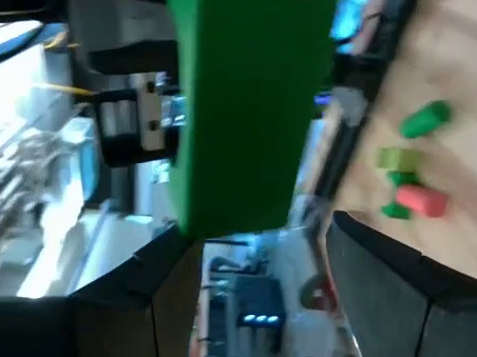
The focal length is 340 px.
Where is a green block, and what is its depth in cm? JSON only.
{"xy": [399, 158], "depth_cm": 44.9}
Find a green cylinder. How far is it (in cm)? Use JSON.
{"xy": [432, 116], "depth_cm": 39.4}
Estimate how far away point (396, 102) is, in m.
0.516
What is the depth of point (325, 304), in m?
0.646
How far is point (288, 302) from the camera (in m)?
3.388
